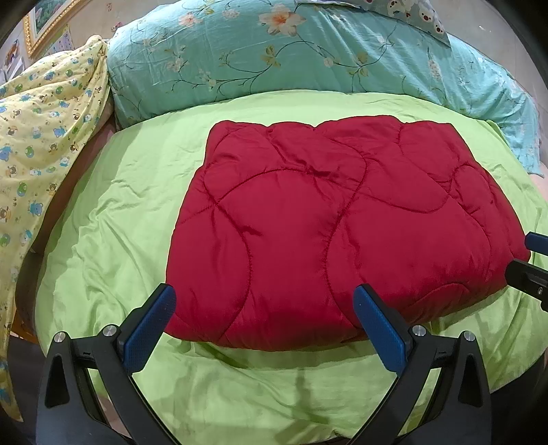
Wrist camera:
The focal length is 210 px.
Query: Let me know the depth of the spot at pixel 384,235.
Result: Roughly 6.0 in from the viewpoint.
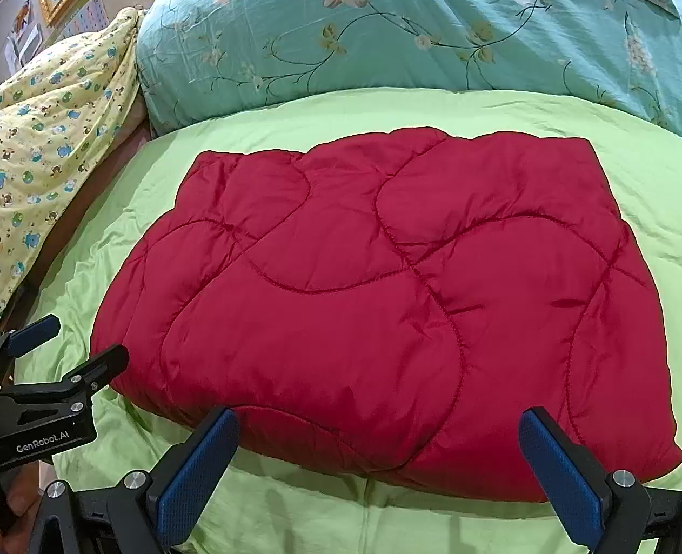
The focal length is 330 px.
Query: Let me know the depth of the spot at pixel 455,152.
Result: Roughly 10.0 in from the viewpoint.
